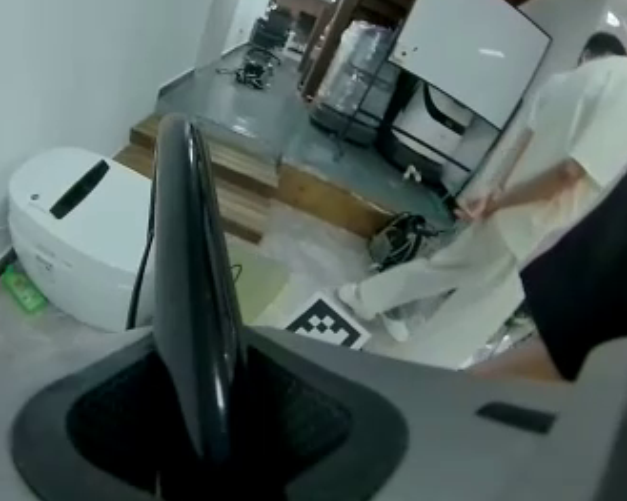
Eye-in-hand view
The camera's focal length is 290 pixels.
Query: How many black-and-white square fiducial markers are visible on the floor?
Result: There is one black-and-white square marker visible on the floor.
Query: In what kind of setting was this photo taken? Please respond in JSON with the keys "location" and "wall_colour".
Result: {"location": "indoors", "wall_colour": "white"}
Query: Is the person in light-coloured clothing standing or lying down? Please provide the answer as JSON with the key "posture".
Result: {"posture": "standing"}
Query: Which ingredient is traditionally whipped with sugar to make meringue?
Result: Egg whites
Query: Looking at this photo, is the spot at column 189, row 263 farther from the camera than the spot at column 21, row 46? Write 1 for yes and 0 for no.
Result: 0
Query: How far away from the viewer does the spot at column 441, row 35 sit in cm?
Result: 198
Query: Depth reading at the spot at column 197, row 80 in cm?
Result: 237
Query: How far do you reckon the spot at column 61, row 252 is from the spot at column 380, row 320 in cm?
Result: 171
